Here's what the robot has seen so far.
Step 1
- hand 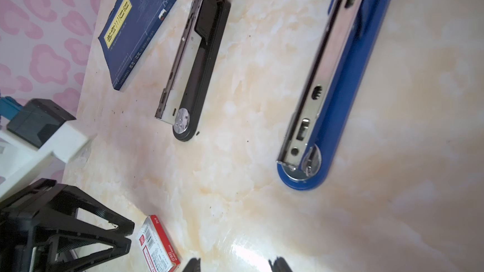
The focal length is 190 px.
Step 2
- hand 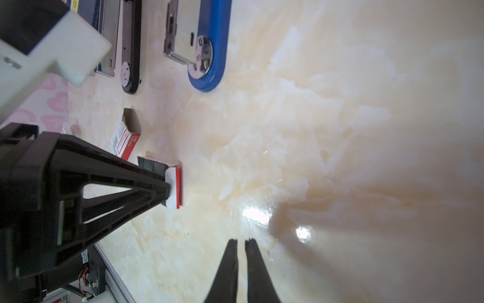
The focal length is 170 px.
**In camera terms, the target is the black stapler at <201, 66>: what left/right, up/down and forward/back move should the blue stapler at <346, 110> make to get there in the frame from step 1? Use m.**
0.114 left / 0.068 up / 0.083 forward

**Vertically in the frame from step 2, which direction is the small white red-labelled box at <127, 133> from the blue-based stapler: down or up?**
down

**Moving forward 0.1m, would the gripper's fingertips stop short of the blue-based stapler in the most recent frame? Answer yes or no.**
No

